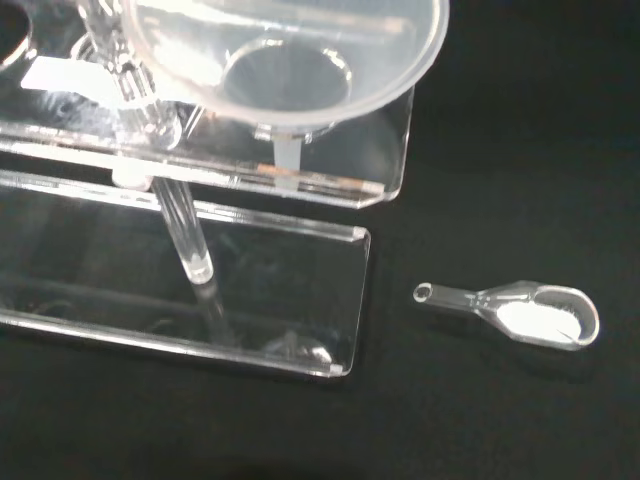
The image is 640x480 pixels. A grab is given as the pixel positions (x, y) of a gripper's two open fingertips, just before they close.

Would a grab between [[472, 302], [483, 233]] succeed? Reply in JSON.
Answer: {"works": false, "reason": "slips"}

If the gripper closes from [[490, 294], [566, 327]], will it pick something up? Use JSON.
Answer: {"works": false, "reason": "slips"}

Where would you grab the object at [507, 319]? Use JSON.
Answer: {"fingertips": [[524, 349], [530, 274]]}

